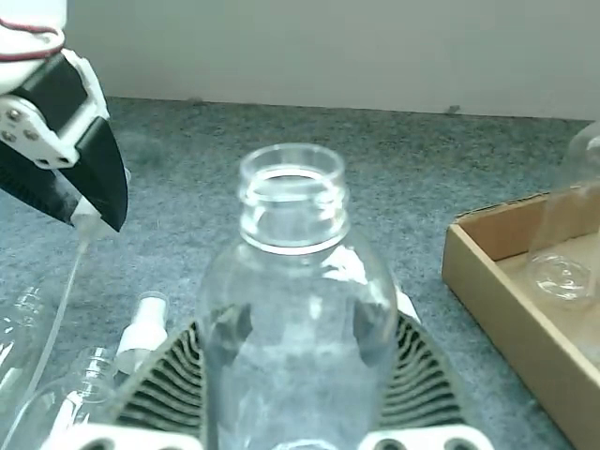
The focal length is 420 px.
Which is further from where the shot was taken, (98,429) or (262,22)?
(262,22)

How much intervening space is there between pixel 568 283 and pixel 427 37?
0.246m

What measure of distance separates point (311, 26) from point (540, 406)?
353mm

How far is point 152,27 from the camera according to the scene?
438 mm

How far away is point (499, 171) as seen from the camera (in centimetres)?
33.2

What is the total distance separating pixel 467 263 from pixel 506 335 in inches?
1.50

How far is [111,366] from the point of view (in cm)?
19.7

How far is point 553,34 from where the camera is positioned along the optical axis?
351 millimetres

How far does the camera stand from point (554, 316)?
22.5 cm

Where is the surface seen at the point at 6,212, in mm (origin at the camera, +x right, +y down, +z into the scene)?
(-238, -10, 331)

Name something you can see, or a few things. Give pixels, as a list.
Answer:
- open bottle (292,280)

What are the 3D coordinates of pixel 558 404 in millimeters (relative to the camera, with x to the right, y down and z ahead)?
(102, 74, 175)

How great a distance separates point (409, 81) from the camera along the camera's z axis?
405mm

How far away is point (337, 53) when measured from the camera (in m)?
0.407

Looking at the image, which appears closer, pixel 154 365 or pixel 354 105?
pixel 154 365

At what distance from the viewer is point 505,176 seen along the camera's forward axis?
1.069ft

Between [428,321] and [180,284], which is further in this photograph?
[180,284]

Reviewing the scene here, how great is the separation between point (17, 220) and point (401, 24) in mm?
354
